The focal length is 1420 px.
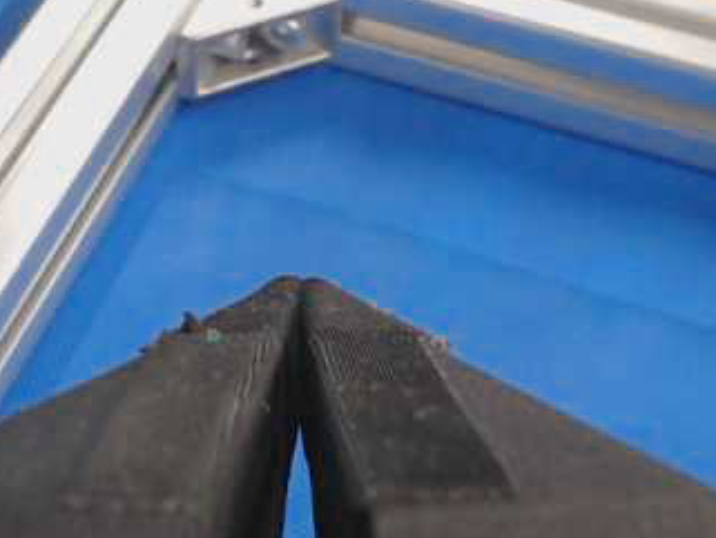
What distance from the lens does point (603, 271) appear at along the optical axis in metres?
0.308

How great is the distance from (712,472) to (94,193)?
0.137m

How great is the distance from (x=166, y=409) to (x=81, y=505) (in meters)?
0.021

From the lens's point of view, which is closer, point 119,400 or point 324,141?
point 119,400

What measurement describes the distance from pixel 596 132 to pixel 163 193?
0.331 feet

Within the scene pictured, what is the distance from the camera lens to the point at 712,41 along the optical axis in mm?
323

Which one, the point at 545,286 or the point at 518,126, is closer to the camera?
the point at 545,286

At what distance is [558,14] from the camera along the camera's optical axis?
0.321 metres

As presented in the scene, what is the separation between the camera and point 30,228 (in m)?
0.268

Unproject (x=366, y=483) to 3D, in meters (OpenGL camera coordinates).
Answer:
(0.001, -0.013, -0.086)

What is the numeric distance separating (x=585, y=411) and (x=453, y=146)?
0.075 m

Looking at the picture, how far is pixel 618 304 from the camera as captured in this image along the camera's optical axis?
303 mm

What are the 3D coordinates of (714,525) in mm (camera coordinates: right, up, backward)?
(19, -14, -78)

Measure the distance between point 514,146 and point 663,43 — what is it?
4.0 centimetres

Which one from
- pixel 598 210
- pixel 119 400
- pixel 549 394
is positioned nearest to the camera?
pixel 119 400

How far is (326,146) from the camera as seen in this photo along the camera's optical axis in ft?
1.063

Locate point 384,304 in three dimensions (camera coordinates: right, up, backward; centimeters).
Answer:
(0.6, -0.7, -29.6)

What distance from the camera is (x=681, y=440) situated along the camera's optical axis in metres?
0.281

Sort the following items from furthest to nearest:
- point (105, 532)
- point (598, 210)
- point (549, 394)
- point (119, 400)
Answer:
point (598, 210) → point (549, 394) → point (119, 400) → point (105, 532)

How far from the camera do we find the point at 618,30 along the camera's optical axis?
0.320 meters

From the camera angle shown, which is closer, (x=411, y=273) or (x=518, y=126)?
(x=411, y=273)

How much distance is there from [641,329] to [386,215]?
0.194ft

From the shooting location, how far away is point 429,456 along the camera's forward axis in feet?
0.295
